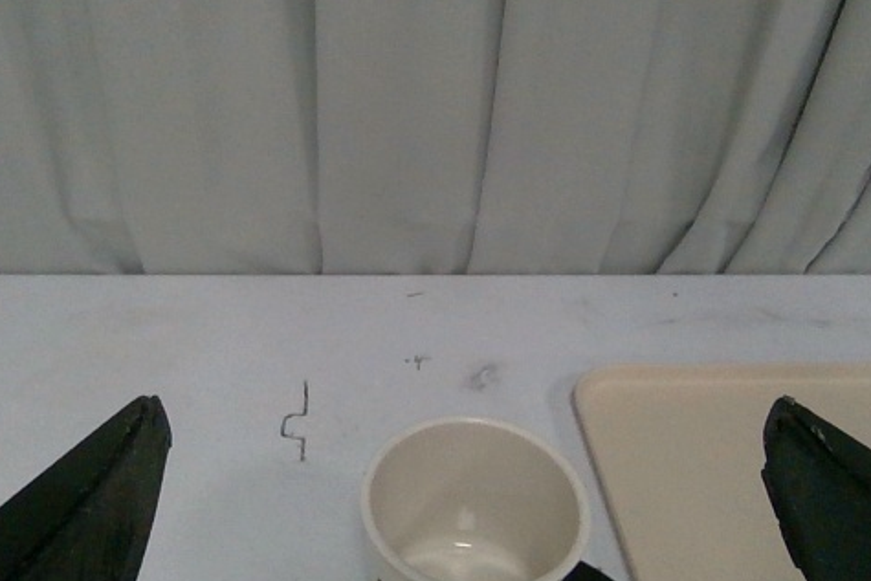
Would the gripper have to move left or right to meet the mug?
right

Where is the mug vertically relative to where my hand is pointing, in the wrist camera image? I need it in cm.
down 23cm

